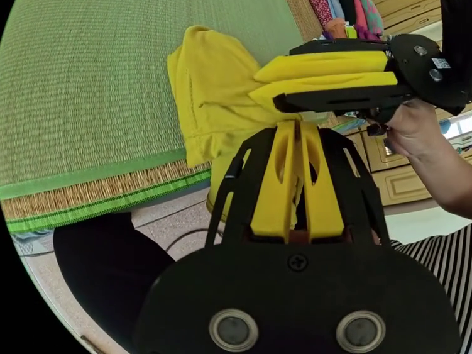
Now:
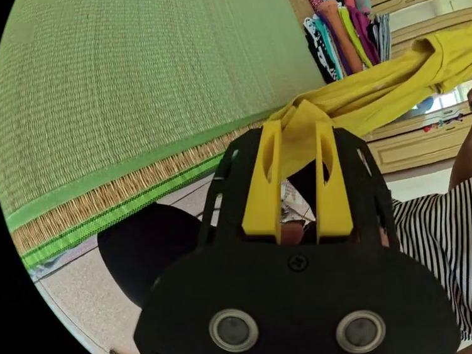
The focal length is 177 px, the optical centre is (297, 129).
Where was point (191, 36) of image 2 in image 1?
[164, 53]
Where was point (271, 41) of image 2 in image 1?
[263, 60]
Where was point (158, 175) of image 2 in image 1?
[105, 193]
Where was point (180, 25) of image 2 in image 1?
[155, 41]
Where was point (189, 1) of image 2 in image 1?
[171, 17]
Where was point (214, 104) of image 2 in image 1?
[175, 126]
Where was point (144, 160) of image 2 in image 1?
[94, 175]
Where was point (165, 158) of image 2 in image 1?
[114, 177]
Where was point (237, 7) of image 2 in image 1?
[226, 24]
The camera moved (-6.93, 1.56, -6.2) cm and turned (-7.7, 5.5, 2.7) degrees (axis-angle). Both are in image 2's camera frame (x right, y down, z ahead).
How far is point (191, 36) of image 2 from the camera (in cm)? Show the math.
Match in image 1: (164, 53)
Lens distortion: too large to triangulate
Estimated depth: about 26.1 cm
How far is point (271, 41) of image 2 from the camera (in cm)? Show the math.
Match in image 1: (263, 60)
Lens distortion: too large to triangulate
Estimated depth: about 49.1 cm
